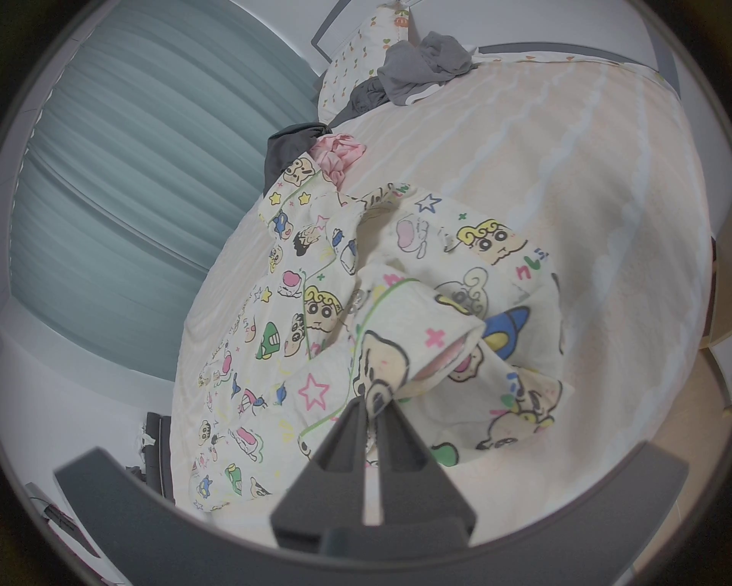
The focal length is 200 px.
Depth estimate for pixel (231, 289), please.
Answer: 50 centimetres
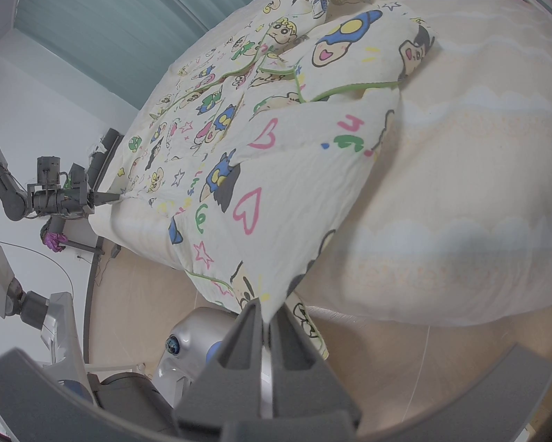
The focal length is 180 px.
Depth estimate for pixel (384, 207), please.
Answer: 8 centimetres
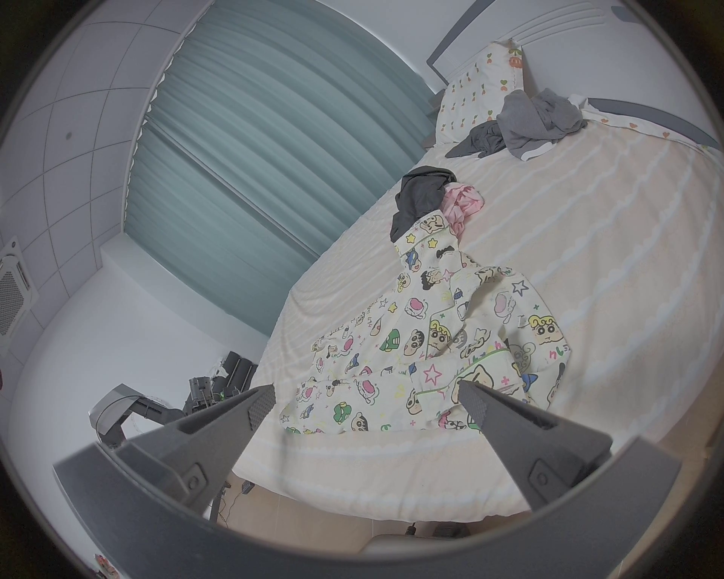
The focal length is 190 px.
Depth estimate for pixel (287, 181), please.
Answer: 143 centimetres
